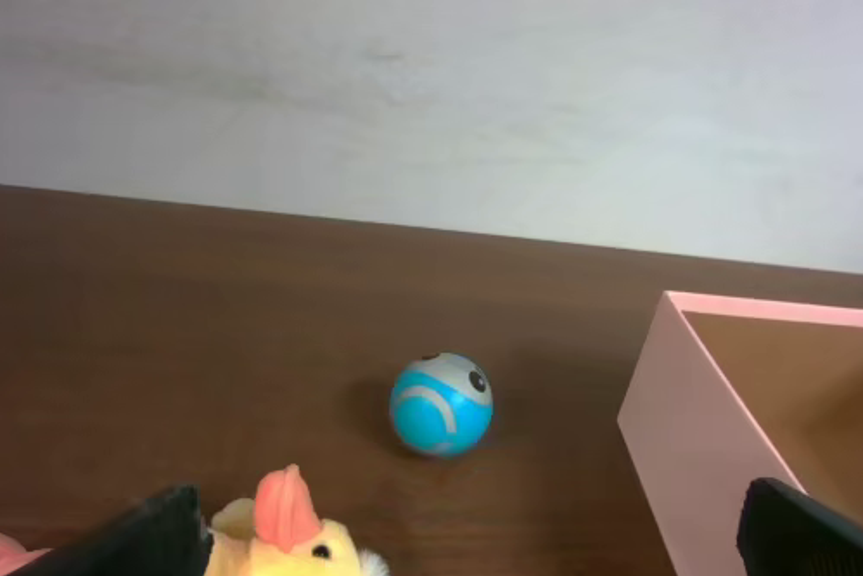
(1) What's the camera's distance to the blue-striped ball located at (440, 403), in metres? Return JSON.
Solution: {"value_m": 0.297}
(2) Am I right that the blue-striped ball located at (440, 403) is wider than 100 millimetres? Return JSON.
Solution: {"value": false}
